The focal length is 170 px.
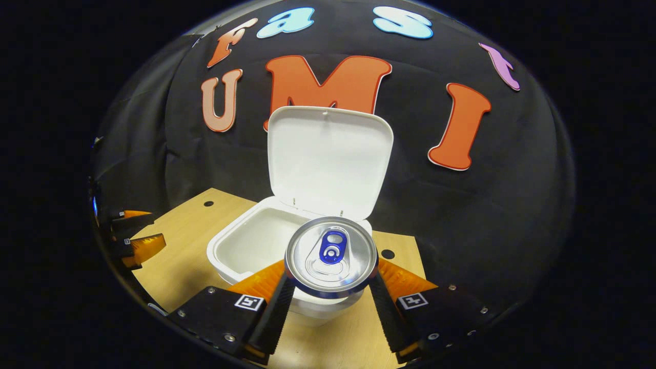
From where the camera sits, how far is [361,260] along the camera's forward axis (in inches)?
4.20

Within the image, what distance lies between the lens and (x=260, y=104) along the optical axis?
0.398 metres

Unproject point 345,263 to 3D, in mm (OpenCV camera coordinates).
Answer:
(11, 60, 106)

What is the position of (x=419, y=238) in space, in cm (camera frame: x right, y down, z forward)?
(36.6, 22.4, 56.2)

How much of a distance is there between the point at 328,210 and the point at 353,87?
0.327 m

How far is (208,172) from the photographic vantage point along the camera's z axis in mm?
644

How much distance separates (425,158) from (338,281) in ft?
1.383

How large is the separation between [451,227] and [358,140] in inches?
22.49

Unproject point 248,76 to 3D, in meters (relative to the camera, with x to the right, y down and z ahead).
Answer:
(-0.250, -0.396, 0.340)

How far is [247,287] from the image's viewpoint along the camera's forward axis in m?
0.080

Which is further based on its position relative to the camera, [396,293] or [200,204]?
[200,204]

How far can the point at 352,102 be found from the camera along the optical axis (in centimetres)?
34.5

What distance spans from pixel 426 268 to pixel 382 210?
42.9 centimetres

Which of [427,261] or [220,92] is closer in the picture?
[220,92]

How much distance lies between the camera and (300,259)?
106mm

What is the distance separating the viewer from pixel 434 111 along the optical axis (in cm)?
30.3

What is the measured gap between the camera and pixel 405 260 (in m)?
0.482

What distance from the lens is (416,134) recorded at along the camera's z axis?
357mm

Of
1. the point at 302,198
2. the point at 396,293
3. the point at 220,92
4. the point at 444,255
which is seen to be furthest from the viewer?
the point at 444,255

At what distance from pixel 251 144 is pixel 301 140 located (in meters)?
0.354

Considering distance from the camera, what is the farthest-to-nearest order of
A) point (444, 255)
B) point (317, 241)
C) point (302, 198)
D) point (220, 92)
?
point (444, 255), point (220, 92), point (302, 198), point (317, 241)

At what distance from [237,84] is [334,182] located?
0.493 metres

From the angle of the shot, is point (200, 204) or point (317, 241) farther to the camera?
point (200, 204)
